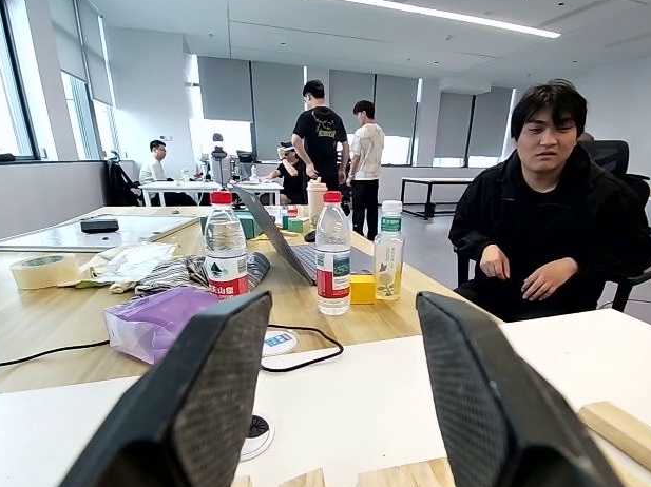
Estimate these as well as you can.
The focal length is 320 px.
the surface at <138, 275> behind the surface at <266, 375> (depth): 31 centimetres
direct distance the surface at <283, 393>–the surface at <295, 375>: 3 centimetres
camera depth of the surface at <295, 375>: 39 centimetres
